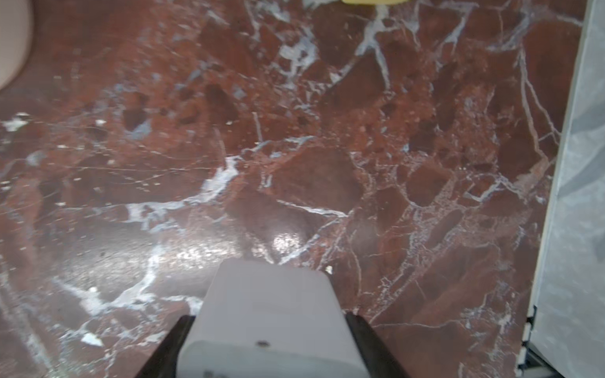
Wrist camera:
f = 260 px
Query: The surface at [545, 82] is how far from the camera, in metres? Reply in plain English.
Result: Relative to the camera, the surface at [545, 82] sits at a depth of 0.227 m.
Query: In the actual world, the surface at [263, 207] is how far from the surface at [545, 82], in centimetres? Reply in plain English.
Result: distance from the surface at [263, 207] to the surface at [545, 82] is roughly 23.6 cm
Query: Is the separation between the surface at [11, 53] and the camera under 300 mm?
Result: Yep
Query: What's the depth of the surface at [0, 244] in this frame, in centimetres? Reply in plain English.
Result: The distance between the lens and the surface at [0, 244] is 16.2 cm.
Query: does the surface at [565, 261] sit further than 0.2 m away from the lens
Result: Yep
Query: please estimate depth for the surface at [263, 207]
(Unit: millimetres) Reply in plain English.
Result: The camera sees the surface at [263, 207] at a depth of 201 mm.
